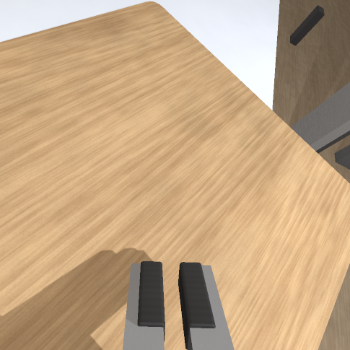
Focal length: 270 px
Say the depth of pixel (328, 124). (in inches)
54.5 inches from the camera.
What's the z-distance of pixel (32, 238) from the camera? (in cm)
It's about 11.8 centimeters away.
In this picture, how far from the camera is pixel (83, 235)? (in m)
The depth is 0.128 meters.
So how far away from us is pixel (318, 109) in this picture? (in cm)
Depth: 151.1 centimeters.
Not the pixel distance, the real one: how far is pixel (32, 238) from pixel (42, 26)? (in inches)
Roughly 5.9 inches in a straight line.
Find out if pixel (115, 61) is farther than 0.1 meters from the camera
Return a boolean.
true
